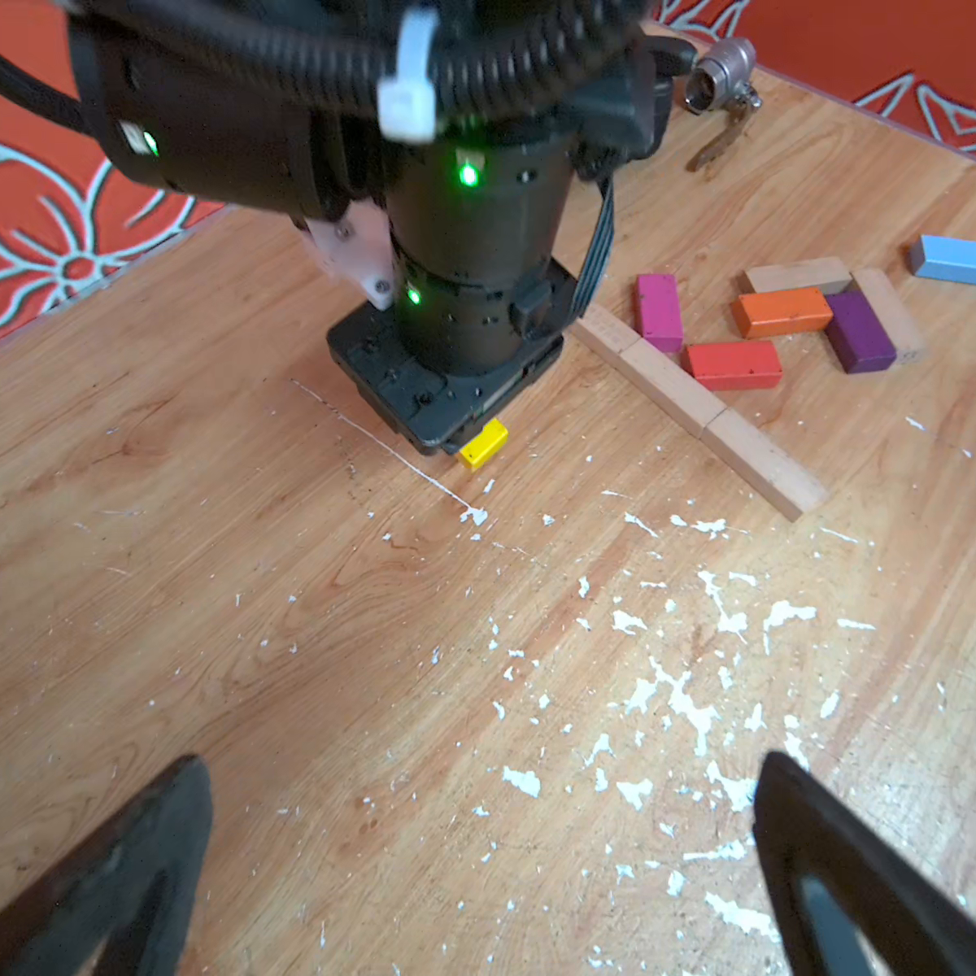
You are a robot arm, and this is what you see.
### Would moving the gripper left take it away from the orange block at (x=772, y=313)? Write 1 for yes and 0 for no.
1

### the spot where the orange block at (x=772, y=313) is: what camera-relative move (left/right, up/down, forward/back) gets the purple block at (x=658, y=310) there?
right by 0.082 metres, down by 0.003 metres, back by 0.004 metres

